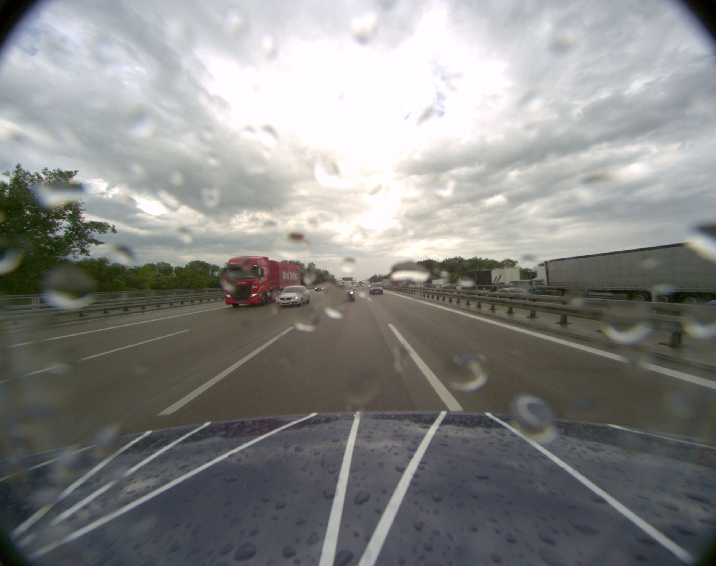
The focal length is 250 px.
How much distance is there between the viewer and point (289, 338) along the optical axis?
7.84 metres

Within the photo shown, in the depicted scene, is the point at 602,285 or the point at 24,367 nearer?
the point at 24,367

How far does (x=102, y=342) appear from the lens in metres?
8.10

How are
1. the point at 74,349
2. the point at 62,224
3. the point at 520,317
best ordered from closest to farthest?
the point at 74,349 → the point at 520,317 → the point at 62,224

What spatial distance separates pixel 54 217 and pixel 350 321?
29307mm

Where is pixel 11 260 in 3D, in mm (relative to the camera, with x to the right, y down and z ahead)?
(-28348, -2050, 20485)

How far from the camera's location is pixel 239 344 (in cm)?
716

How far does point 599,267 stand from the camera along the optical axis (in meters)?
20.1

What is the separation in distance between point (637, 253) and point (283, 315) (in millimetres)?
23954

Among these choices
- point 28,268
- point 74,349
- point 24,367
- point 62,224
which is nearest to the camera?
point 24,367

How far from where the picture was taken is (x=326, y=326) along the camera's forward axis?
32.0 feet

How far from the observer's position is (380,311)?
47.4ft

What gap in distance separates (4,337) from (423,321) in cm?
1620

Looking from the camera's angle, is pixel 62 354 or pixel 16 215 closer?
pixel 62 354

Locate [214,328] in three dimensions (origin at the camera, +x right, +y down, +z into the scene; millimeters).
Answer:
(-5766, 1708, 10012)

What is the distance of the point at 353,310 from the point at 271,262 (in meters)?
11.6

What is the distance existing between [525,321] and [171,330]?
1349 cm

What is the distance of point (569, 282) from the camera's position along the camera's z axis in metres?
23.0

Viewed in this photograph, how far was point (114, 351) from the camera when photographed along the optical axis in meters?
6.77

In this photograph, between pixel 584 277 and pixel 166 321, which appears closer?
pixel 166 321

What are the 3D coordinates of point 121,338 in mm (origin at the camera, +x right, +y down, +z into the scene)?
(-8259, 1810, 8714)

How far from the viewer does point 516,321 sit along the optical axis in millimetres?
9327

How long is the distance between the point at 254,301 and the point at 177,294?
10.1m
